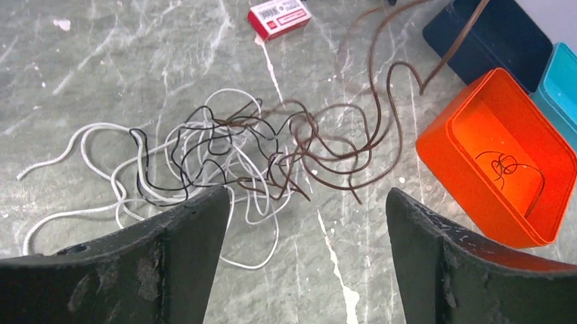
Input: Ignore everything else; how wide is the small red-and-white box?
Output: 4.1cm
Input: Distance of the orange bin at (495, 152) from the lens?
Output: 43.4cm
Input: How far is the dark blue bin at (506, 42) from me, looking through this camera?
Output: 59.0cm
